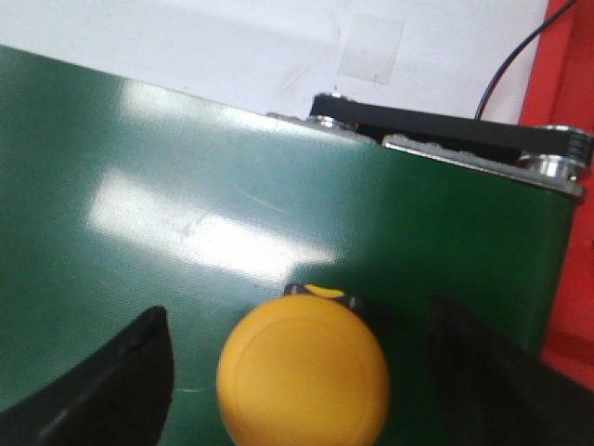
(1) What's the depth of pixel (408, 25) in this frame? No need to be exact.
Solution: about 27 cm
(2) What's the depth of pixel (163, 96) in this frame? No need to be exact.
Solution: about 20 cm
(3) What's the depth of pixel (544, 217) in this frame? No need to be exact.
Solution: about 17 cm
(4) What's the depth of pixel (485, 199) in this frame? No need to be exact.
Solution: about 18 cm
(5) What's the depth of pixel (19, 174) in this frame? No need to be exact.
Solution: about 20 cm
